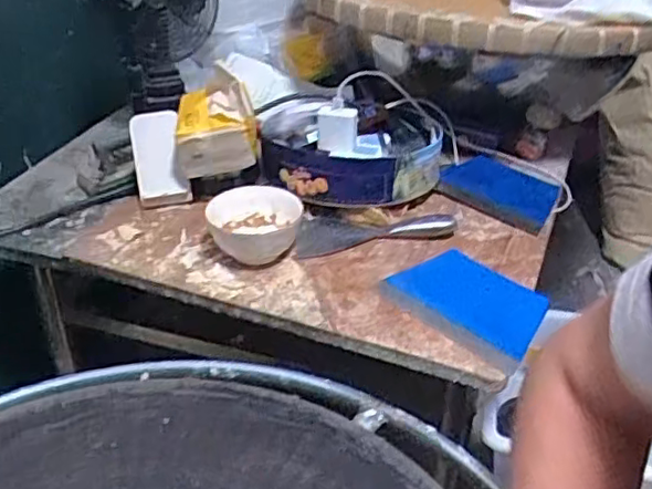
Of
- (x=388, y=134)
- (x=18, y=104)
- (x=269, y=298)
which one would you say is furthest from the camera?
(x=18, y=104)

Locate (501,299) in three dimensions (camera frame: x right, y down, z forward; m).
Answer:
(0.200, 0.062, 0.782)

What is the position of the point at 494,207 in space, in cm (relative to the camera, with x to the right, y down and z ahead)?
(23.6, -5.2, 95.9)

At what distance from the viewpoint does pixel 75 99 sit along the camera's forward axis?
121.3 centimetres

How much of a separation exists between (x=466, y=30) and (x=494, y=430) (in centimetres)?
50.4

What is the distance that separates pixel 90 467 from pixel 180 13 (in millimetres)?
797

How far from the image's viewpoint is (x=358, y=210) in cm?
91.2

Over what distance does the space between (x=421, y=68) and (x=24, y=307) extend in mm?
794

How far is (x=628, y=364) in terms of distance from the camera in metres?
0.376

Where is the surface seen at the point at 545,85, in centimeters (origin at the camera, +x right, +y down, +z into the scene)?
(34.8, -25.1, 108.7)

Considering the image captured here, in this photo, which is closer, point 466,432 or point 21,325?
point 466,432

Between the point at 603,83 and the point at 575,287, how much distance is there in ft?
2.294

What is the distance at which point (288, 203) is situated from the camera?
0.902 m

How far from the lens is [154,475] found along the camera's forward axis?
0.569 meters

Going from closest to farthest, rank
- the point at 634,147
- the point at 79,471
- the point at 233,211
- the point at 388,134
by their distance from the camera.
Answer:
the point at 79,471
the point at 233,211
the point at 388,134
the point at 634,147

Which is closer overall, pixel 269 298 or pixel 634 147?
pixel 269 298

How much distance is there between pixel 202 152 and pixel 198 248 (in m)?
0.135

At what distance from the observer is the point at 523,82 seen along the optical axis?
3.577 ft

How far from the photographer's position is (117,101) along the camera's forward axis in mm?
1247

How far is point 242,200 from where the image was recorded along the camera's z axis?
0.881 meters

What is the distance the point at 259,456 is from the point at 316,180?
405 mm

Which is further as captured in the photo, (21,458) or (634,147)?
(634,147)

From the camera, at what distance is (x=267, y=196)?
2.924ft
